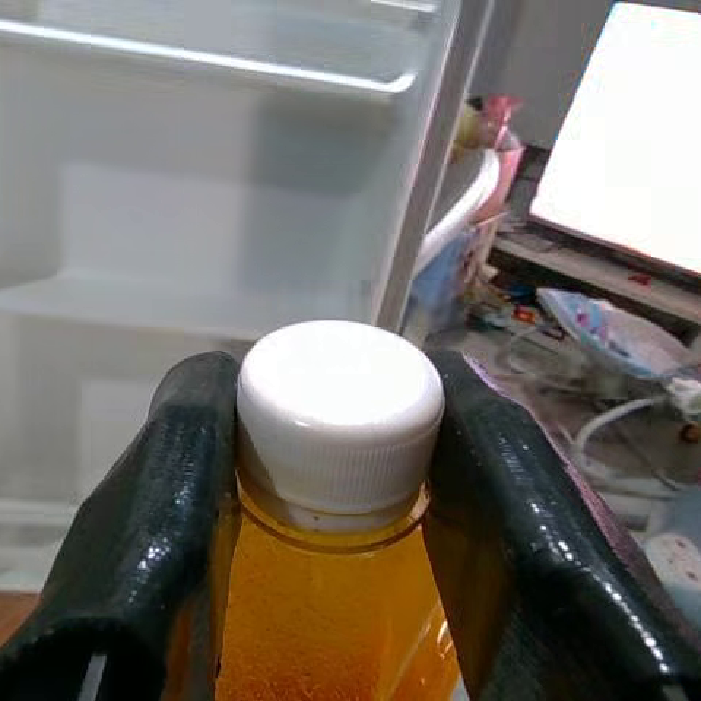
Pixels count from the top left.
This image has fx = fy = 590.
- Am I right that the white cap is wider than 0.014 m? True or false?
= true
